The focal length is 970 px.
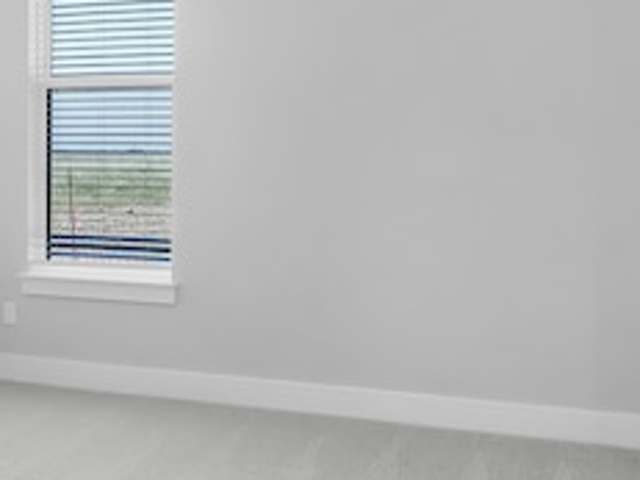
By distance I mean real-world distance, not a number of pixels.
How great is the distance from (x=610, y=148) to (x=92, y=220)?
252 cm

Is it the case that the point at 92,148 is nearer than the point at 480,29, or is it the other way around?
the point at 480,29

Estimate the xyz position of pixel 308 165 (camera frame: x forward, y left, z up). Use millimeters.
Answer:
(4372, 53, 345)

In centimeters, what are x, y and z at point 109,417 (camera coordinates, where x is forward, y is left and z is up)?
(435, 93, -77)

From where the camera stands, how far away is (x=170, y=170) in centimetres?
469

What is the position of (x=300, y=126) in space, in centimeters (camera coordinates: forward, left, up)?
(436, 9, 52)

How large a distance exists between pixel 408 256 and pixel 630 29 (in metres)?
1.31

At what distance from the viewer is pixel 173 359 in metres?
4.69

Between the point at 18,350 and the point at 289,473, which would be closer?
the point at 289,473

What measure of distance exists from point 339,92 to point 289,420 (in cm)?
145

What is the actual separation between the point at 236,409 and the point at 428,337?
0.95 meters

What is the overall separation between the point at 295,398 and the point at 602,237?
1.53 m

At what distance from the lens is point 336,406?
4.42 meters

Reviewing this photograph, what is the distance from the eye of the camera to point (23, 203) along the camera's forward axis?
4.90 meters

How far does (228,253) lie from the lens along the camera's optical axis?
4.55m

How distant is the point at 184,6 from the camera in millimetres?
4511

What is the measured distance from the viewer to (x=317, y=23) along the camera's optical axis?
4.29m

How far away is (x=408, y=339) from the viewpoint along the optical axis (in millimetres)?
4289

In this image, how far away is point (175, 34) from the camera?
179 inches

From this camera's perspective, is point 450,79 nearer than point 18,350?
Yes

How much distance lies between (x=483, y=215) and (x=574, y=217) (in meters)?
0.37
